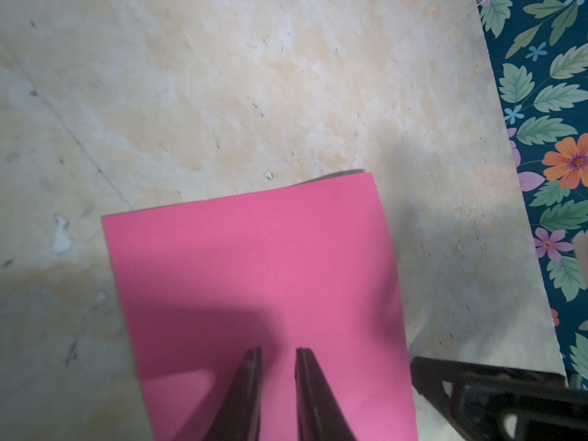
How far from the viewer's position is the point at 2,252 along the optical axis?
6.1 centimetres

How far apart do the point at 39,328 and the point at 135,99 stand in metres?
0.074

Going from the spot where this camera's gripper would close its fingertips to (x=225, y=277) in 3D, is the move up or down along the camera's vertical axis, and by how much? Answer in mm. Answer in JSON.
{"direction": "up", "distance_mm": 30}

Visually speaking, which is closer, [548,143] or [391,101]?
[391,101]

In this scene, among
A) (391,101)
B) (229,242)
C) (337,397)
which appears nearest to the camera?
(229,242)

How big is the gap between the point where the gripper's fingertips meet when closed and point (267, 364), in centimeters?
0.9

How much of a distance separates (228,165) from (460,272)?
23.5cm

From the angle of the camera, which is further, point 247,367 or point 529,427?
point 529,427

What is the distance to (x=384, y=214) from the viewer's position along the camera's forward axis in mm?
165

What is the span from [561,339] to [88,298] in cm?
75.8

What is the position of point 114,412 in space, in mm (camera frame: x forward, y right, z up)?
(70, -53, -54)

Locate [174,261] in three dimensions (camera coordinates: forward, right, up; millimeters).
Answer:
(86, -43, -14)

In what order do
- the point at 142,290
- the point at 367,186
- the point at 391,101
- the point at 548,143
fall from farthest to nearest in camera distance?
the point at 548,143
the point at 391,101
the point at 367,186
the point at 142,290

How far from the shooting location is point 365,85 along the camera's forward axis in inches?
7.38

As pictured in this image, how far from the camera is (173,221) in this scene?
8.8cm

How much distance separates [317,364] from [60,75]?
12.2cm

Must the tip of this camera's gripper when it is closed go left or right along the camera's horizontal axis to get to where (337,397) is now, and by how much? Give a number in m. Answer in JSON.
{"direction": "right", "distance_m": 0.025}

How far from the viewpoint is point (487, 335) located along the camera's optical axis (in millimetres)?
251

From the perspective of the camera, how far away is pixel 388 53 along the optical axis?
8.63 inches

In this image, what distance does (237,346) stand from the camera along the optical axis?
0.094 meters

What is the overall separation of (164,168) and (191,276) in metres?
0.039

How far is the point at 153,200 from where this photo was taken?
86mm

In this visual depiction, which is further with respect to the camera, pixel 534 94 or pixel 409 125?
pixel 534 94

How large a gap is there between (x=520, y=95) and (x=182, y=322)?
2.331ft

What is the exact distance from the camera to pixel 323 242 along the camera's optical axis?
130 millimetres

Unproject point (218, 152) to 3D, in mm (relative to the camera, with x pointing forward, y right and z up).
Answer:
(105, -33, 27)

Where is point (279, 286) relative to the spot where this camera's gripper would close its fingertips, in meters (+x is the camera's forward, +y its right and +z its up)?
(0.015, -0.002, 0.024)
